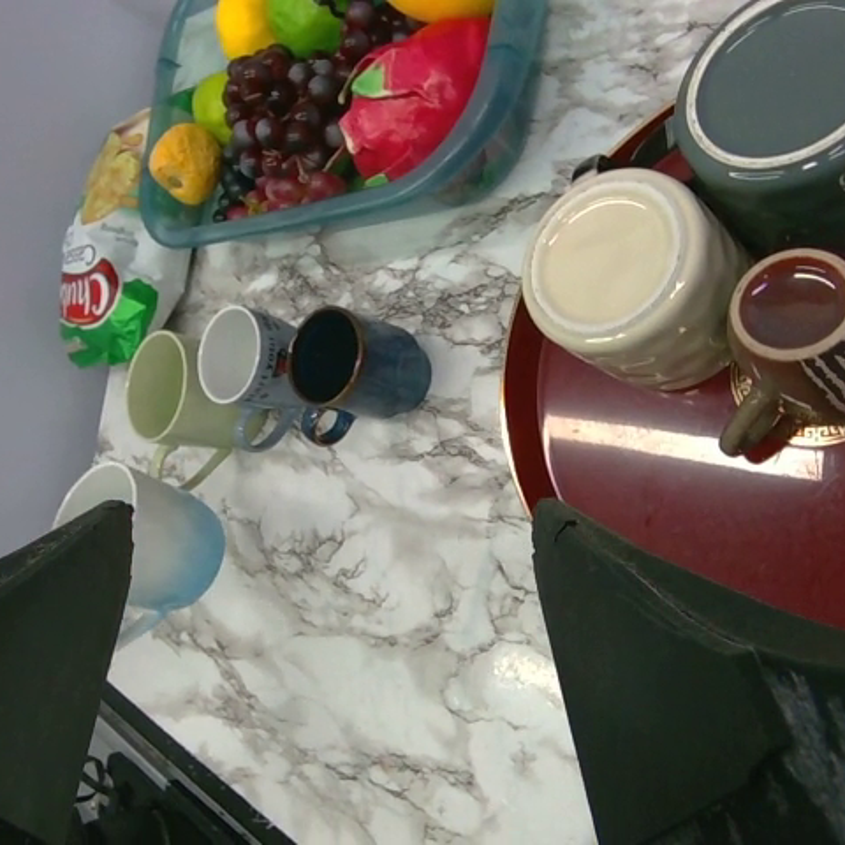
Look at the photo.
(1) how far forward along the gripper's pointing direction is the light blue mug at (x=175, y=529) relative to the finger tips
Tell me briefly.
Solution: Something like 163 mm.
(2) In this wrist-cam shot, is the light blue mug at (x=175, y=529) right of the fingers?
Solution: Nope.
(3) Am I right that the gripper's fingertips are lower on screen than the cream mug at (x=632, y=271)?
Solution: Yep.
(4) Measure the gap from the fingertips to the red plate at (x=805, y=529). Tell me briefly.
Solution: Around 263 mm, I'd say.
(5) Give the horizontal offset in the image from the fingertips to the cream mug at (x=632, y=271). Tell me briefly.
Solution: 123 mm right, roughly.
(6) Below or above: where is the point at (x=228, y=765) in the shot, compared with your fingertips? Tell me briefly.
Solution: The point at (x=228, y=765) appears below the fingertips in the shot.
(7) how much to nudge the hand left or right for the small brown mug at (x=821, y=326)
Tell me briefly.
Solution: That's 169 mm right.
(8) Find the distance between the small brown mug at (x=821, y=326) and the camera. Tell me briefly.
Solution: 240 mm, roughly.
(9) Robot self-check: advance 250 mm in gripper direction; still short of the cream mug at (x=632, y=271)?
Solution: Nope.
